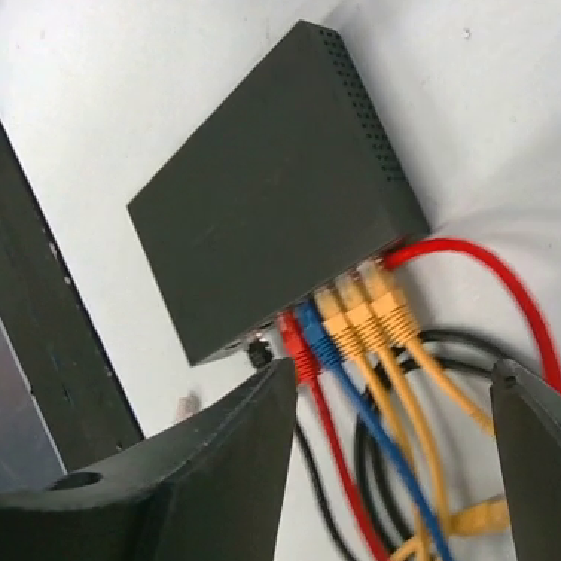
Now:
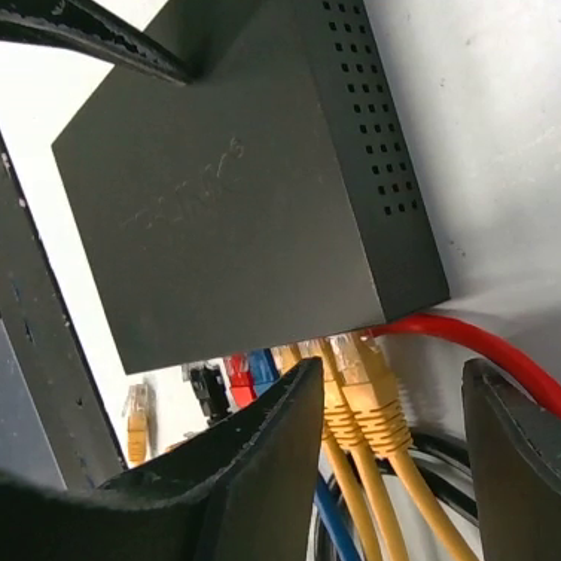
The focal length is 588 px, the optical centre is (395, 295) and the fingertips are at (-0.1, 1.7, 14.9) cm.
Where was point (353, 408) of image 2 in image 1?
[379, 315]
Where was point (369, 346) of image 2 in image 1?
[383, 269]
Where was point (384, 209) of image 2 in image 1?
[387, 178]
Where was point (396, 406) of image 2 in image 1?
[407, 308]
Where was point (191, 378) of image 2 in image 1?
[248, 350]
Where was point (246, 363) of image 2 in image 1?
[294, 316]
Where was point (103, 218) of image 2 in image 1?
[172, 244]
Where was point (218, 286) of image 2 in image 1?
[273, 258]
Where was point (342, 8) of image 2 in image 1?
[347, 74]
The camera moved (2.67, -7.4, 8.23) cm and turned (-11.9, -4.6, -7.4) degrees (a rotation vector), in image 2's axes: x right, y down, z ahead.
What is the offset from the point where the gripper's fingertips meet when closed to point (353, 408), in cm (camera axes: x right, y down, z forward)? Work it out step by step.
In image 1: (379, 315)
Lens distortion: small
With the camera's turn undone = (379, 315) rotated by (11.9, 4.6, 7.4) degrees = (432, 193)
Disparity in y = 193 − 408 = -215 px
Pixels from centre = 193 − 295 = -102 px
Depth = (focal length × move down − pixels from centre × move ahead) / disparity = (588 × (-7.4) − (-102) × 8.23) / (-215) = (-4351.2 − (-839.46)) / (-215) = -3511.74 / (-215) = 16.3 cm
Right of the camera = (x − centre x) × depth / focal length = (353 − 395) × 16.3 / 588 = -1.2 cm
Down from the camera = (y − centre y) × depth / focal length = (408 − 295) × 16.3 / 588 = 3.1 cm
Offset = (right, down, depth) − fingertips = (-1.2, 3.1, 16.3) − (-0.1, 1.7, 14.9) = (-1.1, 1.4, 1.4) cm
Would the fingertips close on that exact spot? no
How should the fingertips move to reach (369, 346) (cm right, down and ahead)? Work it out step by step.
In image 1: (383, 269)
Lens distortion: small
With the camera's turn undone = (383, 269) rotated by (11.9, 4.6, 7.4) degrees = (442, 146)
Disparity in y = 146 − 346 = -200 px
Pixels from centre = 146 − 295 = -149 px
Depth = (focal length × move down − pixels from centre × move ahead) / disparity = (588 × (-7.4) − (-149) × 8.23) / (-200) = (-4351.2 − (-1226.27)) / (-200) = -3124.93 / (-200) = 15.6 cm
Right of the camera = (x − centre x) × depth / focal length = (369 − 395) × 15.6 / 588 = -0.7 cm
Down from the camera = (y − centre y) × depth / focal length = (346 − 295) × 15.6 / 588 = 1.4 cm
Offset = (right, down, depth) − fingertips = (-0.7, 1.4, 15.6) − (-0.1, 1.7, 14.9) = (-0.6, -0.3, 0.7) cm
Would the fingertips close on that exact spot? maybe
